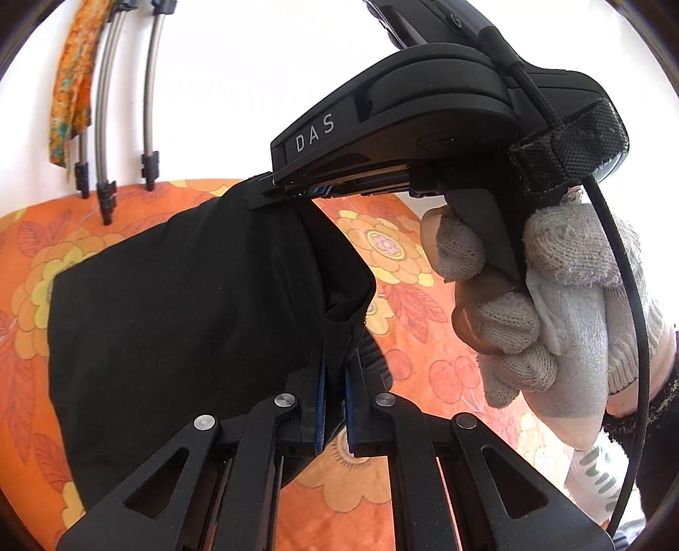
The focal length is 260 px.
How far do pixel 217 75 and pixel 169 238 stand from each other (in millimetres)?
236

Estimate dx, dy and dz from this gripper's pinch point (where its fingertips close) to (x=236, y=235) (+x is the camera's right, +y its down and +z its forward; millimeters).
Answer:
(-62, -64, 25)

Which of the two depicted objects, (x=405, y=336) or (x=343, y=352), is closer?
(x=343, y=352)

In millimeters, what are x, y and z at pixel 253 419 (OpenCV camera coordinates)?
(-24, 42, 68)

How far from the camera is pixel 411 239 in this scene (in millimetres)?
428

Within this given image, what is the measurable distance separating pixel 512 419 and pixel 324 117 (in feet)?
1.12

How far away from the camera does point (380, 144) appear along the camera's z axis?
6.0 centimetres

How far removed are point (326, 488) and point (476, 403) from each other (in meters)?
0.18

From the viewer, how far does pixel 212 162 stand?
321 millimetres

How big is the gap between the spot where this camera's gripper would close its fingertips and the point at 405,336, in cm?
15.2

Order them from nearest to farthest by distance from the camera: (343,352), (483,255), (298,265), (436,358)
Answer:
(483,255)
(343,352)
(298,265)
(436,358)

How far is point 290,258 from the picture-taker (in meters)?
0.15

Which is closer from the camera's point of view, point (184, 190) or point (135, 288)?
point (135, 288)

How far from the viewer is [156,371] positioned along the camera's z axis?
13.0 centimetres

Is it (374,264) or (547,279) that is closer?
(547,279)

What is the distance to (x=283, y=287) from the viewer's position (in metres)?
0.15

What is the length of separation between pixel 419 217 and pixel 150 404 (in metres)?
0.56

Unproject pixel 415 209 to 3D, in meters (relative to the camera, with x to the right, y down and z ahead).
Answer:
(0.179, -0.161, 0.550)

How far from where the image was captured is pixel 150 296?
148 millimetres

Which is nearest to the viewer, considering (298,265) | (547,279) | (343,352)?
(547,279)

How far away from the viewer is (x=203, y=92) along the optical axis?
0.767 ft

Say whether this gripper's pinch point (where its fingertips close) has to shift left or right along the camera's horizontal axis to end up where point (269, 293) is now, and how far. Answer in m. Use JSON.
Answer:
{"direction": "left", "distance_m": 0.037}

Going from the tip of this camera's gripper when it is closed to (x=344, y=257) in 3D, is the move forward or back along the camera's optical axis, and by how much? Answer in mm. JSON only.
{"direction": "forward", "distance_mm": 24}

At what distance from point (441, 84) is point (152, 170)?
0.35 m

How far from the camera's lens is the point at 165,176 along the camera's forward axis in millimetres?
291

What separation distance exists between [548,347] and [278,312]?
13.3 cm

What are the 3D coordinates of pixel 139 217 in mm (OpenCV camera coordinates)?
(-225, -73, 232)
